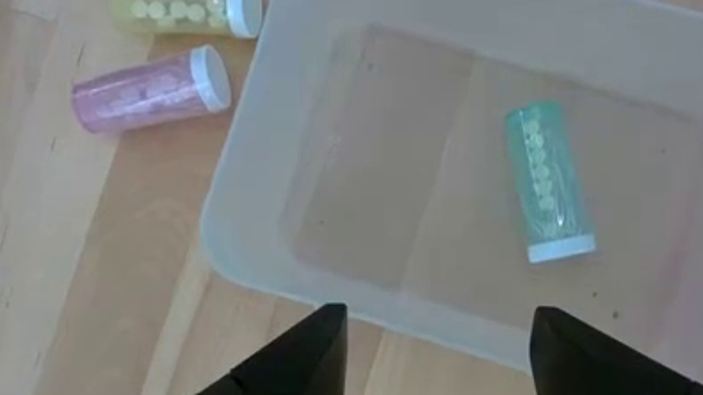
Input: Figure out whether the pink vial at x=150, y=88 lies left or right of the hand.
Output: left
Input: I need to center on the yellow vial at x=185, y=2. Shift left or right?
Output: left
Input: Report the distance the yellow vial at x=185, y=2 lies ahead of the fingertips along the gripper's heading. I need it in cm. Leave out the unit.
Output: 17
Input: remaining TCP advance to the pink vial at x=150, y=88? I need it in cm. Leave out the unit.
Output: 15
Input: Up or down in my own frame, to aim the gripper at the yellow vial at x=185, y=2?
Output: up
